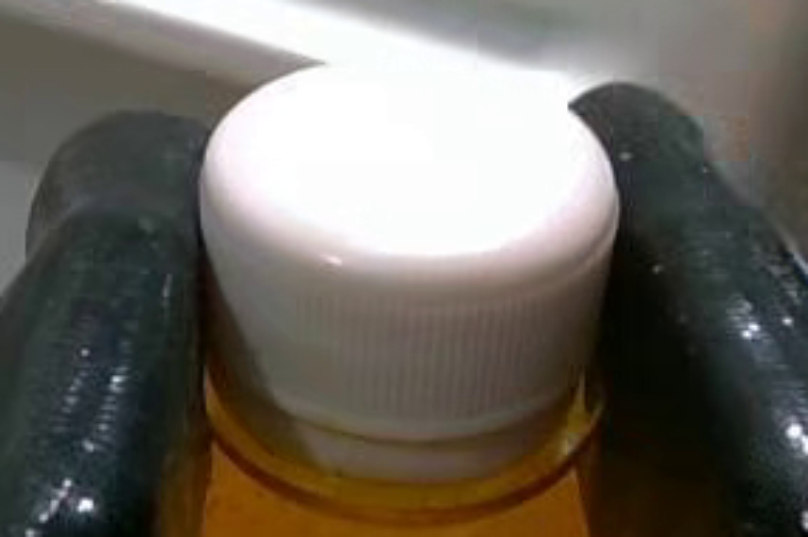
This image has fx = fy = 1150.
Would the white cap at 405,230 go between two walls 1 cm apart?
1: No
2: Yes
1
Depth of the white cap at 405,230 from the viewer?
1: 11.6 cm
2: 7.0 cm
2
